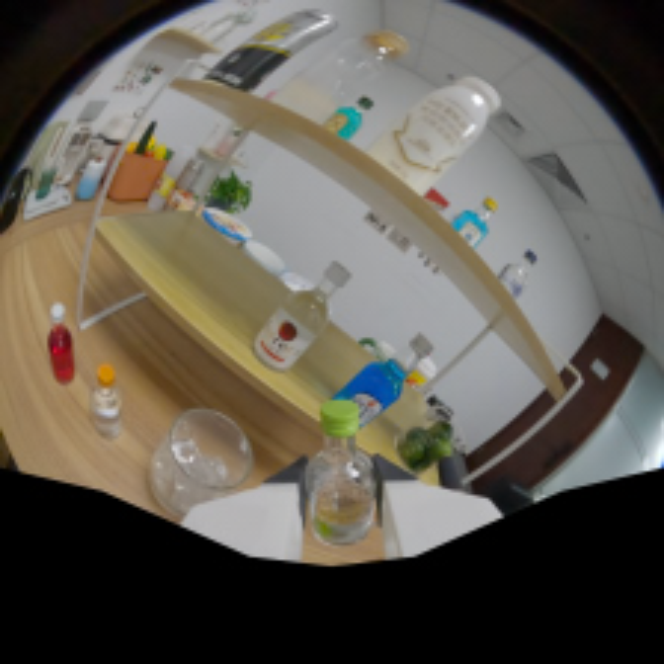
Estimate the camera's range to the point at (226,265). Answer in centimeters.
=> ~28.9 centimetres
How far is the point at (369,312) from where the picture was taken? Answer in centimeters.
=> ~204.6 centimetres
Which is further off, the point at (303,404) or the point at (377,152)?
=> the point at (303,404)
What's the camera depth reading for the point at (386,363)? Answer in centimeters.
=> ~21.0 centimetres
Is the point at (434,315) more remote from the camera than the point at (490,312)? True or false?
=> true
